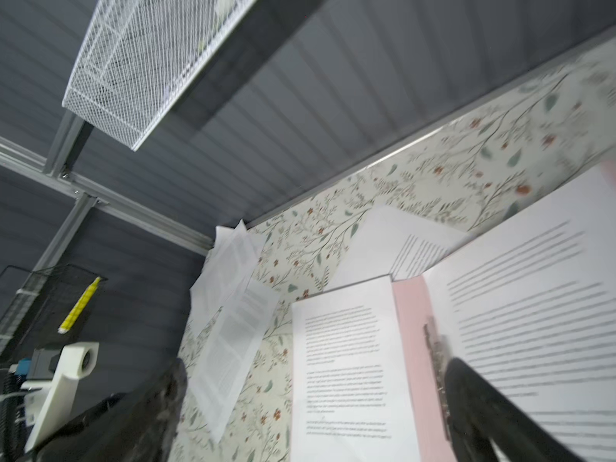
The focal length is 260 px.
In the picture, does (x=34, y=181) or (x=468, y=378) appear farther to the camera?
(x=34, y=181)

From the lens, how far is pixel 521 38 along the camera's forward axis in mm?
377

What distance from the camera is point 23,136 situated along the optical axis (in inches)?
25.49

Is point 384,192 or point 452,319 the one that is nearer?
point 452,319

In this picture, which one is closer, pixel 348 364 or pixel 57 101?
pixel 348 364

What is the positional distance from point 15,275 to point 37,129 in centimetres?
32.0

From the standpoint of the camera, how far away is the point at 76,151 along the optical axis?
0.662 metres

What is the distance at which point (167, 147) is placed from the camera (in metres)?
0.629

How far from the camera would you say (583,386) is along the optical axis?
228 millimetres

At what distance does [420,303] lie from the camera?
14.35 inches

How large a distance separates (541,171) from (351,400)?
39.2cm

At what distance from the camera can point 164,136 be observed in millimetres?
603

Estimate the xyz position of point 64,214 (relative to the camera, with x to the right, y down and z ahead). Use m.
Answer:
(-0.655, -0.043, 0.725)

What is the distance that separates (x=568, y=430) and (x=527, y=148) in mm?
310

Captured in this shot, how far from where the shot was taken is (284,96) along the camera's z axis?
0.493 meters

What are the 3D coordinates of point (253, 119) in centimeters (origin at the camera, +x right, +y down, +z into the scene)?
(-11.3, -21.9, 54.4)

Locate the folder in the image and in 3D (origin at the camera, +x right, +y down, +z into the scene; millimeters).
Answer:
(409,320), at (146, 119, 366)

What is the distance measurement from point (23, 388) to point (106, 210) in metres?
0.645
